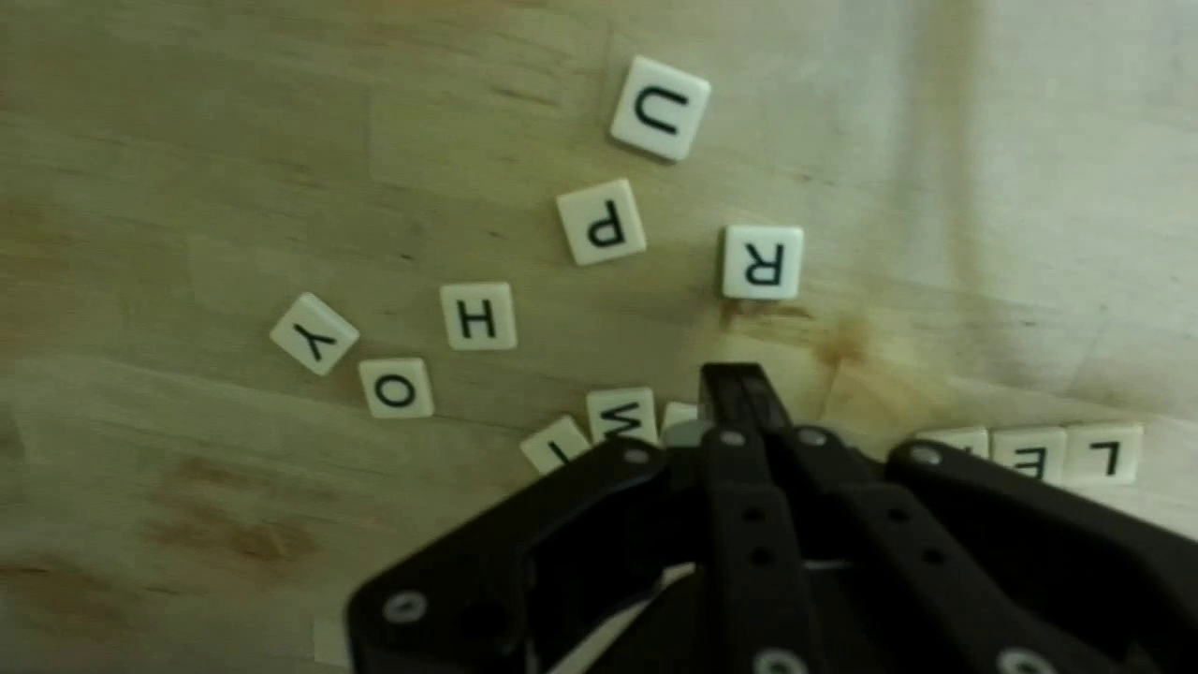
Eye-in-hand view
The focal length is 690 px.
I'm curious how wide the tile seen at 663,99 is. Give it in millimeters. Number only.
19
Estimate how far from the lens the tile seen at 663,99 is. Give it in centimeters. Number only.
15.7
